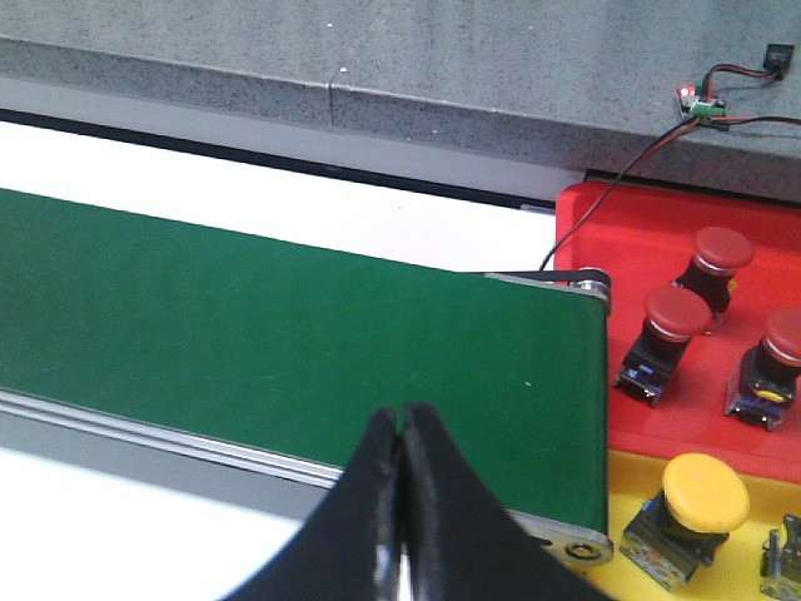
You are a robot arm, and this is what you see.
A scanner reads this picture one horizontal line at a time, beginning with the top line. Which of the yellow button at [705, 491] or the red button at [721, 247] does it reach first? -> the red button
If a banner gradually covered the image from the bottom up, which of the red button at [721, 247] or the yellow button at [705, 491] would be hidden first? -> the yellow button
